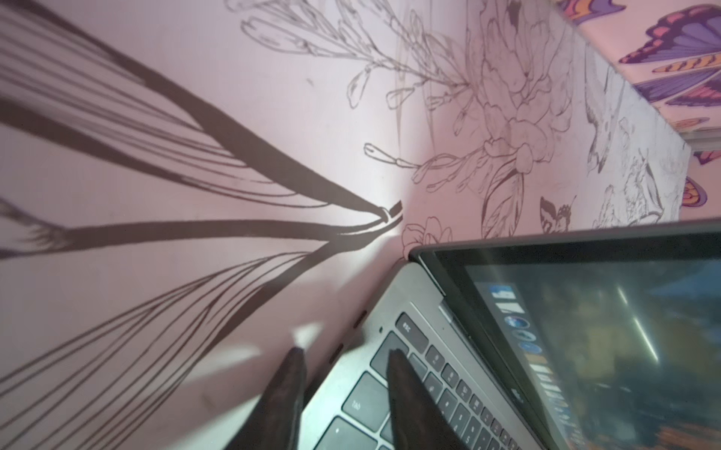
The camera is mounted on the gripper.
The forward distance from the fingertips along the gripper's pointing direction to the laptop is 1.3 cm.
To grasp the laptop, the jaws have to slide right.
